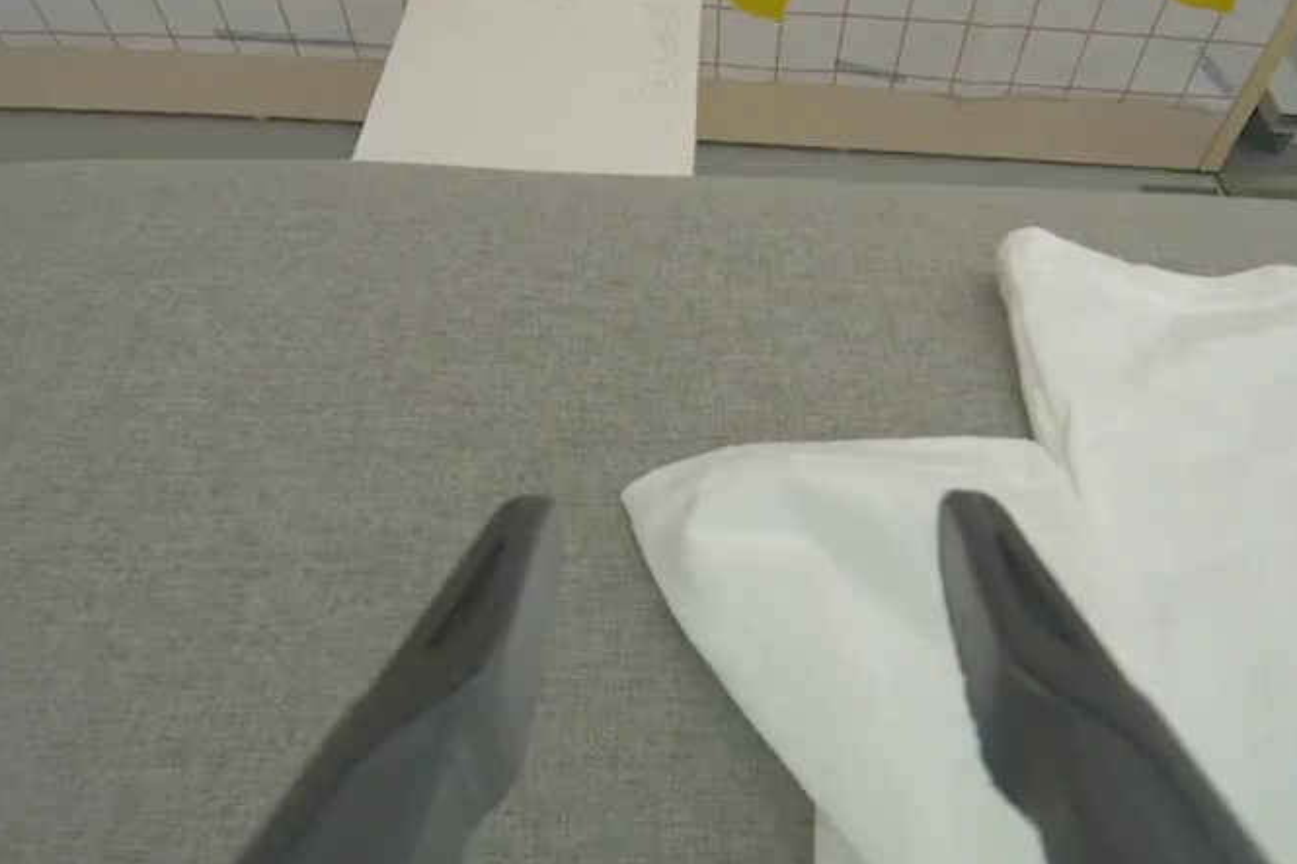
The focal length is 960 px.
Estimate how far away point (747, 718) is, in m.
0.199
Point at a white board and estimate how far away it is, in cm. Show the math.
Pixel: (543, 71)
Endpoints: (385, 67), (694, 87)
Apparent size = sqrt((694 - 385)^2 + (87 - 67)^2) = 310 px
Real size: about 21.9 cm
Depth = focal length * real size / apparent size = 960 * 21.9 / 310 = 67.8 cm
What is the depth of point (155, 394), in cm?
24.7
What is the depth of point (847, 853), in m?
0.185
